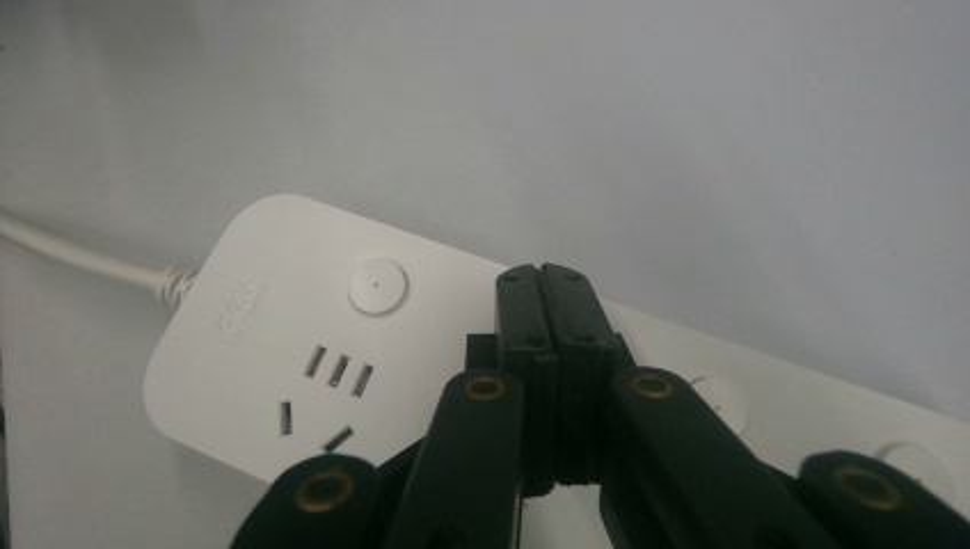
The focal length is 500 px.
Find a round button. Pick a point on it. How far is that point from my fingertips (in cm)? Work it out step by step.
Where the fingertips would meet: at (523, 303), depth ~ 11.2 cm
Round button: at (378, 280), depth ~ 12.6 cm
Forward = object depth - fingertip depth = 12.6 - 11.2 = 1.4 cm
Right of the fingertips ~ -3.5 cm
Down from the fingertips ~ -0.5 cm
Distance = sqrt(forward**2 + right**2 + down**2) = sqrt(1.4**2 + (-3.5)**2 + (-0.5)**2) = 3.8 cm
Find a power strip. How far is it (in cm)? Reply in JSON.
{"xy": [307, 357], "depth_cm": 12.2}
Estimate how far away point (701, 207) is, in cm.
16.6
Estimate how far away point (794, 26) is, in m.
0.19
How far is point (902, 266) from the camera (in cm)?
15.7
